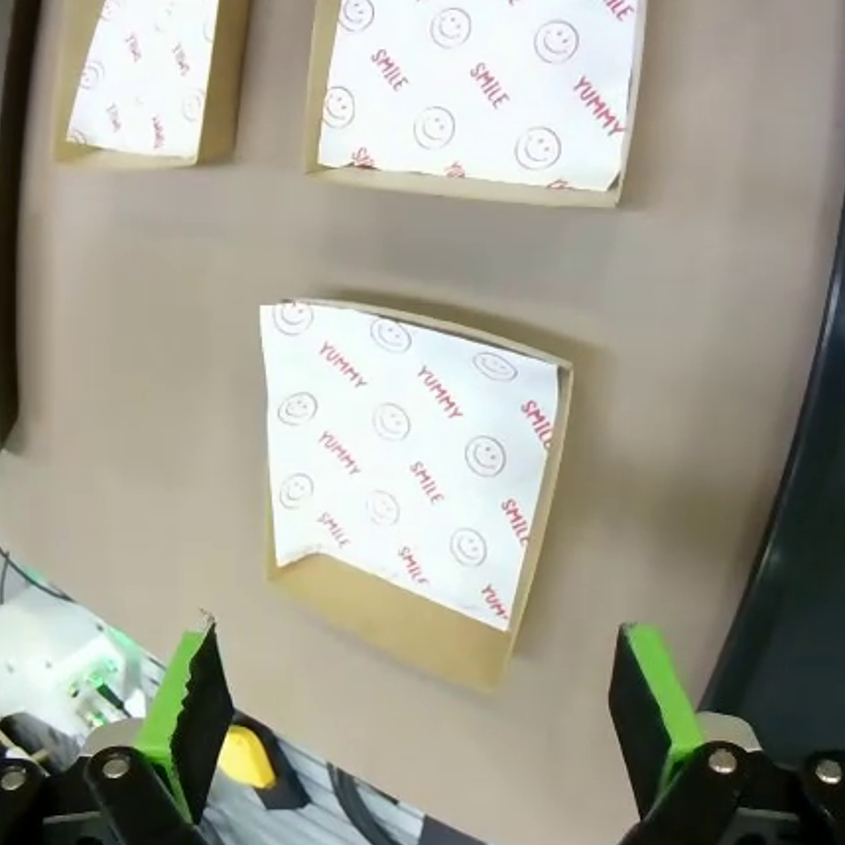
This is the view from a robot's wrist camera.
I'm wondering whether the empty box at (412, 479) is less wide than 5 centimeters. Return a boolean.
False
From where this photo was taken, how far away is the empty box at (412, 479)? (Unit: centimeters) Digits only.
32.0
